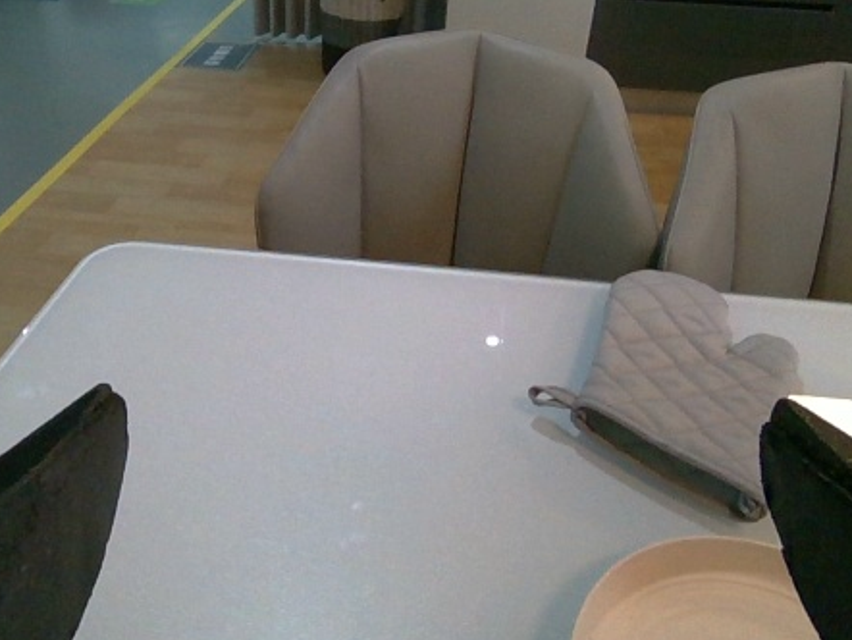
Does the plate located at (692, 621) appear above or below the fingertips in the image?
Below.
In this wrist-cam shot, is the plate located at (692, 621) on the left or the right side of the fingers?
Right.
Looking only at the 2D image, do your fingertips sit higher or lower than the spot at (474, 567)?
Higher.
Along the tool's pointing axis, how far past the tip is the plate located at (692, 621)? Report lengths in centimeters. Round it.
20 cm.
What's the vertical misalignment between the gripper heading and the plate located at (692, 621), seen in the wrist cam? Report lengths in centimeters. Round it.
Down: 34 cm.
